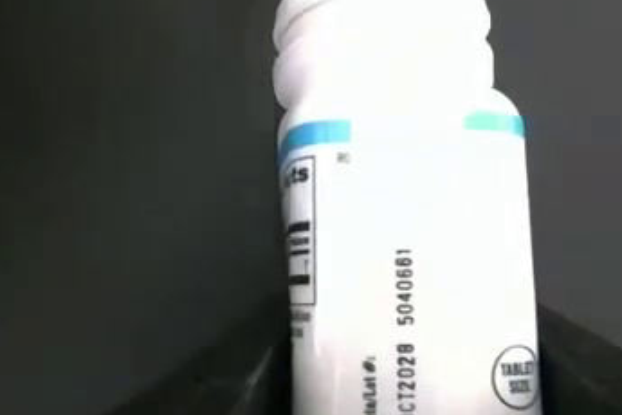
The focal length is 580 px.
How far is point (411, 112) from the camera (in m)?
0.081
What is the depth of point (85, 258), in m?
0.149
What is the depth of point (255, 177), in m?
0.157
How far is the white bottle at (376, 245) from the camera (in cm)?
8.0
